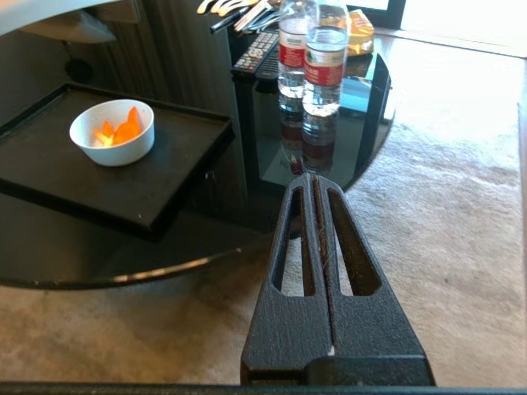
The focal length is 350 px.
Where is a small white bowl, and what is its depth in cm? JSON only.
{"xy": [116, 155], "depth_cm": 51.5}
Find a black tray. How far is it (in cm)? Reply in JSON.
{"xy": [26, 162], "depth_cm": 54.7}
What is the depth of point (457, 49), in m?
1.71
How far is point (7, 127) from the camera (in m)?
0.60
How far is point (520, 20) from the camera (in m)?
1.71
